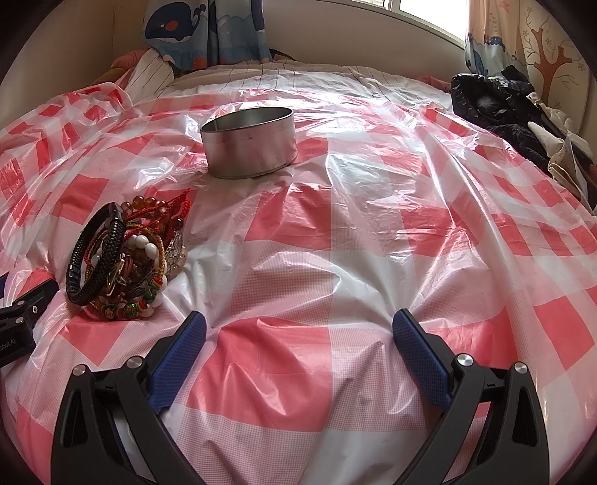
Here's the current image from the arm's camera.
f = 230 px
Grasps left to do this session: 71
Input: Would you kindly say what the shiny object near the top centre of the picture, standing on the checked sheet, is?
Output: It is a round, silver-coloured metal tin.
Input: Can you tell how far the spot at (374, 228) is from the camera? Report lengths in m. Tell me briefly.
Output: Close to 0.155 m.
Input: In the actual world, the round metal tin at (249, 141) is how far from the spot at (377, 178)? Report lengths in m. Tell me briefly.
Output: Just about 0.118 m.
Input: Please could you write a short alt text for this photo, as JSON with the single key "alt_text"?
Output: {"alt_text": "A gripper's view of a red and white checked plastic sheet with a pile of bracelets and a round metal tin on it."}
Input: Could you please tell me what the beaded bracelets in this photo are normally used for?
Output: They are normally worn around the wrist as jewellery.
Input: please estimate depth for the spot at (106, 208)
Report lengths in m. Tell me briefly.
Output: Estimated at 0.117 m.
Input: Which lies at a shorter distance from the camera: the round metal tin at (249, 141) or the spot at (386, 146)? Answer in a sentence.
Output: The round metal tin at (249, 141) is closer to the camera.
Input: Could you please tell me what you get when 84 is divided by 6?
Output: It is 14.
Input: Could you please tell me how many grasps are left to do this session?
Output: There are 71 grasps left to do this session.
